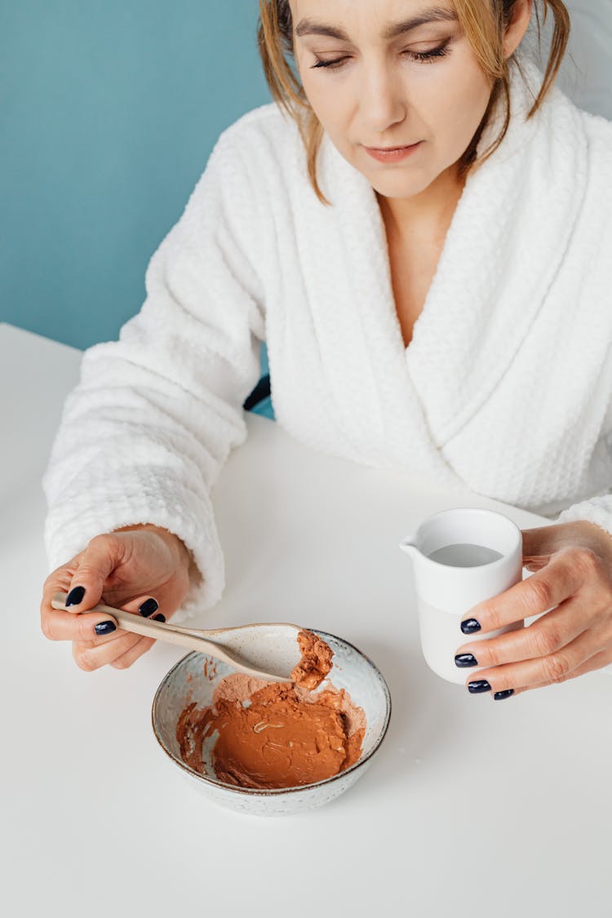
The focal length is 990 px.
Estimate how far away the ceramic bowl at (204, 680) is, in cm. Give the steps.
Edges: (151, 720), (390, 720)
Actual size ≈ 20.8 cm
Size in pixels = 390 - 151 = 239 px
Depth = focal length × actual size / size in pixels = 990 × 20.8 / 239 = 86.2 cm
